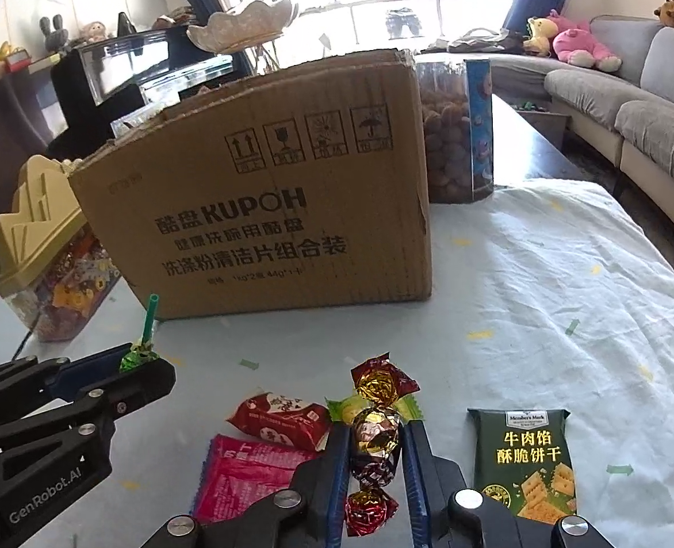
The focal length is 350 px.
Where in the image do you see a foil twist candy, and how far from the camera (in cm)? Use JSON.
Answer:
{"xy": [374, 446], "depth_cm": 9.6}

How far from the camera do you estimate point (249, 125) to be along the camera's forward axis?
0.16 meters

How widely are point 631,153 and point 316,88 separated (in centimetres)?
116.6

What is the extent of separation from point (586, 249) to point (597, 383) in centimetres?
13.4

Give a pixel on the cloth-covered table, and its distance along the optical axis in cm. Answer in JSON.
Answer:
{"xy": [573, 297], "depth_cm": 20.1}

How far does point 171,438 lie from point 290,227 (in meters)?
0.14

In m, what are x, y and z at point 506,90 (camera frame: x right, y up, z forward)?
(0.792, 0.956, 1.456)

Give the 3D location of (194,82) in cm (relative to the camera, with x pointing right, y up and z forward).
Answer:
(-83.4, 112.9, 171.8)

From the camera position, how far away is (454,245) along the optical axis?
26.8 cm

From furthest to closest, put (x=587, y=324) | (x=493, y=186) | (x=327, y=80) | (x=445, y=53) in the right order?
(x=445, y=53), (x=493, y=186), (x=587, y=324), (x=327, y=80)

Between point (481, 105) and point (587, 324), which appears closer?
point (587, 324)

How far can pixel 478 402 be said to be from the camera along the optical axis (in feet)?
0.53

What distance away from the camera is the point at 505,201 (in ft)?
0.99

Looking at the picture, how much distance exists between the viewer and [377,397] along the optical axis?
0.378 feet

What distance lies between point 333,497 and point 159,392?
0.11 meters

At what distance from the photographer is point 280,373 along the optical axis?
8.13 inches

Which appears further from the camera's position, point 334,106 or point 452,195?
point 452,195

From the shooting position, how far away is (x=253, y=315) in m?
0.25
